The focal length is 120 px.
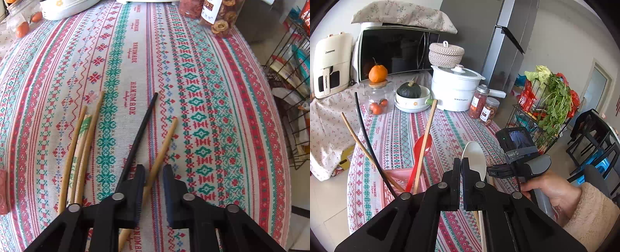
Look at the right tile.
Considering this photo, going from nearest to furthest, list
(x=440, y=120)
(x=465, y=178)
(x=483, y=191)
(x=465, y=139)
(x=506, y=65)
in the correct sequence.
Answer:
(x=483, y=191) < (x=465, y=178) < (x=465, y=139) < (x=440, y=120) < (x=506, y=65)

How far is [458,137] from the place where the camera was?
437 millimetres

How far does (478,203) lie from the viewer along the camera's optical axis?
2.72 inches

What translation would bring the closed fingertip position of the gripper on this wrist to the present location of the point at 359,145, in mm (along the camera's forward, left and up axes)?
(0, 155, 13)

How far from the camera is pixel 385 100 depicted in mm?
454

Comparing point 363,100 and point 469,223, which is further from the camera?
point 363,100

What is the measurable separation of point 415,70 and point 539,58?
10.279ft

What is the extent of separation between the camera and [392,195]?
0.168 m

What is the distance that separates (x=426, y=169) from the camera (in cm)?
30.4

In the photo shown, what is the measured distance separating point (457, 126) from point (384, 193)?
38.4 centimetres

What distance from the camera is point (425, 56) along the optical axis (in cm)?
57.9

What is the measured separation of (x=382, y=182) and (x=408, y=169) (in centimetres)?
5.5

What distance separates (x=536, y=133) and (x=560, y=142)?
5.658 ft

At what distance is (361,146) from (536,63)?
11.334ft

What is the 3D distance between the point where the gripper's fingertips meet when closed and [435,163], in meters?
0.217

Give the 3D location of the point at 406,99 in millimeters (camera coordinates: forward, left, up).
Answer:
(417, 213, 123)

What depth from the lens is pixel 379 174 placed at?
24.4 centimetres

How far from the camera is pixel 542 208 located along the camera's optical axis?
0.508ft

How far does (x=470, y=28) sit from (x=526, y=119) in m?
0.696

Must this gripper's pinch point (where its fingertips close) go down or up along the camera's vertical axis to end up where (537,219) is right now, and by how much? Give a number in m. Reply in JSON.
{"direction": "down", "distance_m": 0.016}

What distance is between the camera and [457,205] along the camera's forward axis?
66mm

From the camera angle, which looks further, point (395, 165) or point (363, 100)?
point (363, 100)

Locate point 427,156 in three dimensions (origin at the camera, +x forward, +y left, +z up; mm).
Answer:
(336, 100, -77)

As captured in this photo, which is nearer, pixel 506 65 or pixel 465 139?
pixel 465 139

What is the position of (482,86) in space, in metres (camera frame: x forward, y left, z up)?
(0.502, -0.093, 0.198)

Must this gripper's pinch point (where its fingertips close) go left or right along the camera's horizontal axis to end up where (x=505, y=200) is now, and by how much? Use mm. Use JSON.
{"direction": "right", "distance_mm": 29}

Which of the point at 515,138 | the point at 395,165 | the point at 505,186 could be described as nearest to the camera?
the point at 515,138
